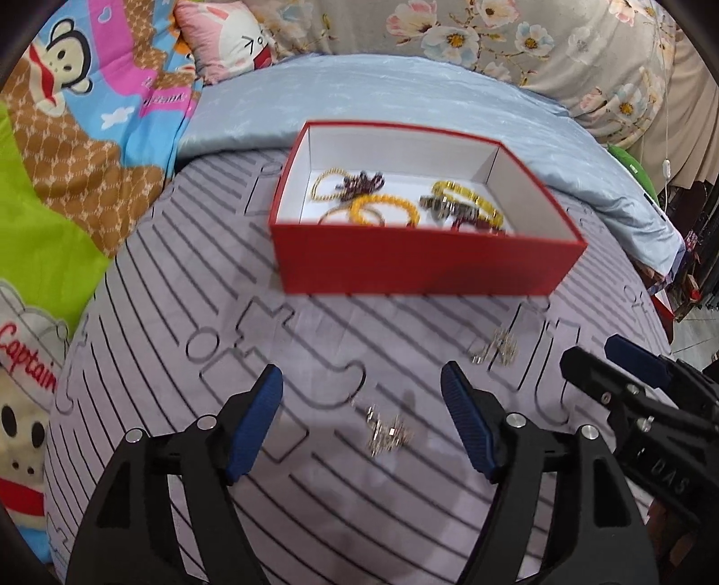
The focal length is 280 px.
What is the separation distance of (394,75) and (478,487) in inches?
34.05

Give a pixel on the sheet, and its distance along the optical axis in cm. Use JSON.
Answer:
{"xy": [180, 288], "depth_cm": 18.7}

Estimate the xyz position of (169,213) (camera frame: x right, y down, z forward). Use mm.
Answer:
(-210, -87, 244)

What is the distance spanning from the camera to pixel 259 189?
0.270m

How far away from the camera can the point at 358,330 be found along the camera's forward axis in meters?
0.179

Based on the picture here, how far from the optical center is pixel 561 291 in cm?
21.0

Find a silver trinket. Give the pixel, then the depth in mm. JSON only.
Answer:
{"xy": [388, 435], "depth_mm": 140}

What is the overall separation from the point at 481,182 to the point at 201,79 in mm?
769

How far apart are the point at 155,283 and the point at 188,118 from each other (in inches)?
13.39

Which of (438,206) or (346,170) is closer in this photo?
(438,206)

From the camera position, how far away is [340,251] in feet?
0.517

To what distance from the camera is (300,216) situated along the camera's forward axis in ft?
0.797

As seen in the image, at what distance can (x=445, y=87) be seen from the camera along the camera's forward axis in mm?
572

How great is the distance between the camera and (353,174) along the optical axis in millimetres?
293

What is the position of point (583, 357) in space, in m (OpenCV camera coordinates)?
(0.113, 0.032, 0.103)

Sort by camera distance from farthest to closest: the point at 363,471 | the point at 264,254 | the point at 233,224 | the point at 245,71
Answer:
the point at 245,71 → the point at 233,224 → the point at 264,254 → the point at 363,471

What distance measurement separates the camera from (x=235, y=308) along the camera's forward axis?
0.600 ft

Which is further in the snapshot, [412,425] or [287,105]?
[287,105]

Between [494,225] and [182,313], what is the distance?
28.8 cm
